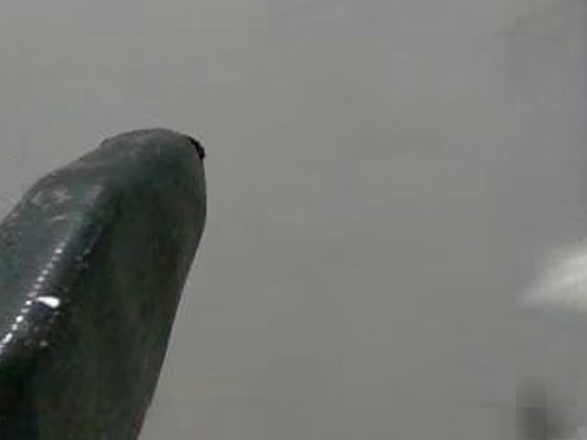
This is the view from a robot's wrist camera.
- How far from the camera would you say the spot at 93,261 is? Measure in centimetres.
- The spot at 93,261 lies at roughly 7.1 cm from the camera.
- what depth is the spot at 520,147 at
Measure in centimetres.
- Relative to the camera, the spot at 520,147 sits at a depth of 29.7 cm.
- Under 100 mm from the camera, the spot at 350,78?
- No
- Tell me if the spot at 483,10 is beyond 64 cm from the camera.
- No
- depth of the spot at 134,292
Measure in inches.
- The distance between the lens and the spot at 134,292 is 3.1 in.
